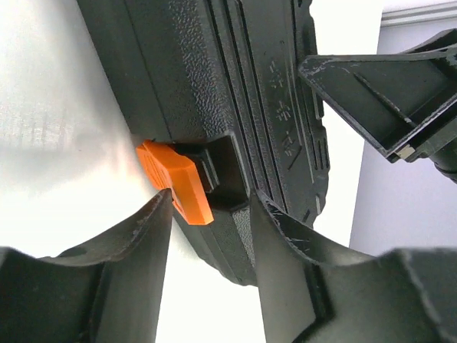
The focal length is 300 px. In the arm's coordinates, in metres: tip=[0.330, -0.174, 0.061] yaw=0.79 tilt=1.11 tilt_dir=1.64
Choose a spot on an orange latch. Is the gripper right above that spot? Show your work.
Orange latch: at (175, 173)
Going straight down, the gripper lands at: (183, 191)
Gap right in the picture: about -0.002 m
Gap up in the picture: about 0.011 m
Picture right, in the arm's axes = (cos(yaw), sin(yaw)) = (cos(0.79), sin(0.79)) = (0.704, 0.710)
Picture up, in the arm's axes = (-sin(yaw), cos(yaw)) = (-0.710, 0.704)
Move = gap right * picture right + gap up * picture up = -0.002 * (0.704, 0.710) + 0.011 * (-0.710, 0.704) = (-0.009, 0.006) m
Goal = tip + move = (0.330, -0.174) + (-0.009, 0.006) = (0.321, -0.168) m
Length of the move = sqrt((-0.009)^2 + 0.006^2) = 0.011 m
Lined up (within 0.02 m)? 0.011 < 0.02, so yes
